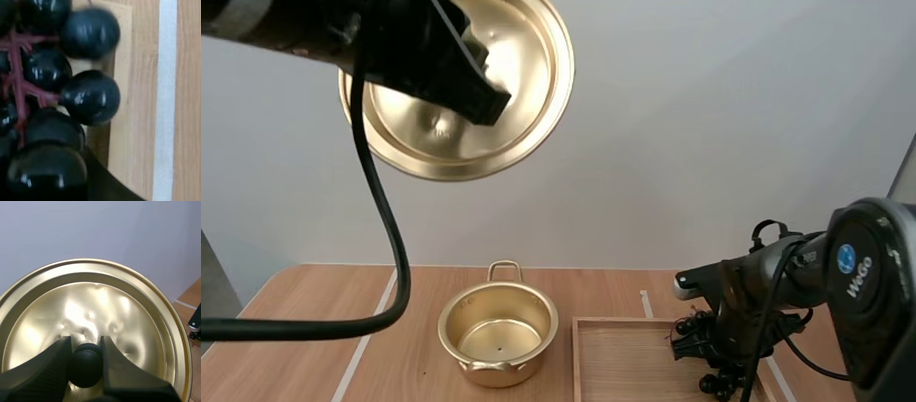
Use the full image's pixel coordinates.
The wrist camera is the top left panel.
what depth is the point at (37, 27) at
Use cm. 10.4 cm
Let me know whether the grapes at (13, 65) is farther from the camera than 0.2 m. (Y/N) N
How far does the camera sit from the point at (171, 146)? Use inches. 6.7 in
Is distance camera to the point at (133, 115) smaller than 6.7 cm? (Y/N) N
